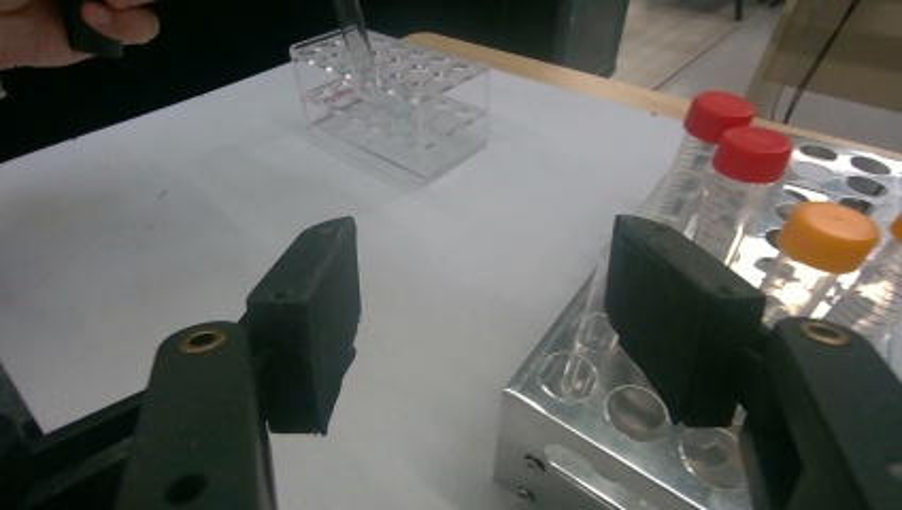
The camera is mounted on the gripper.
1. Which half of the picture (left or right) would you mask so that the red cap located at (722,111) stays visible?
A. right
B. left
B. left
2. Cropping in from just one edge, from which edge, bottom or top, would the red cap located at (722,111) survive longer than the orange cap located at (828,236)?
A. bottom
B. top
A. bottom
